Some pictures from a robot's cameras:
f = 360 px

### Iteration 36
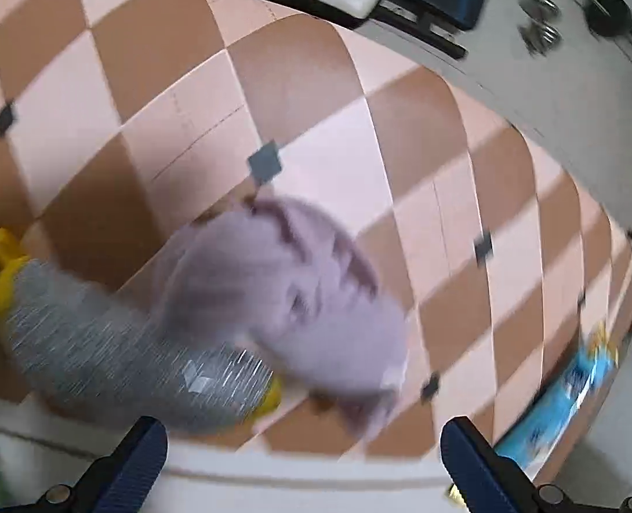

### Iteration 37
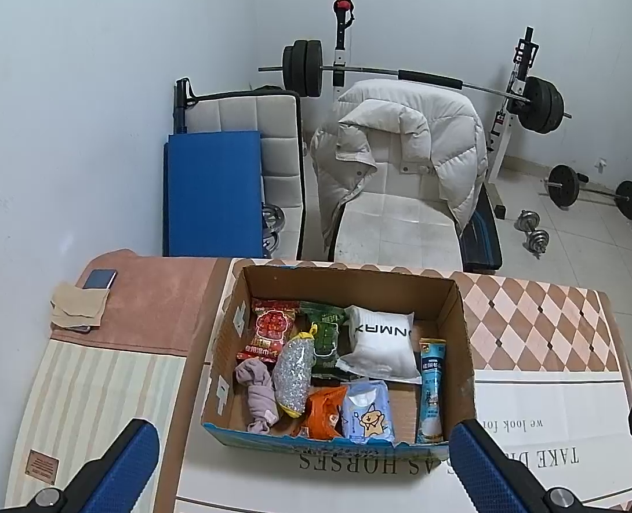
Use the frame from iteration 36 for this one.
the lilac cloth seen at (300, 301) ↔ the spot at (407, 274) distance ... 66 mm
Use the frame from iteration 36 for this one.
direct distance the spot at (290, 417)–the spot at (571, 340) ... 202 mm
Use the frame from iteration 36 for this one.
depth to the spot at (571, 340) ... 200 mm
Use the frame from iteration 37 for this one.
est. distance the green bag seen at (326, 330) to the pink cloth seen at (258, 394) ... 141 mm
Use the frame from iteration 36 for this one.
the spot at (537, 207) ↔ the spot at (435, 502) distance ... 202 mm
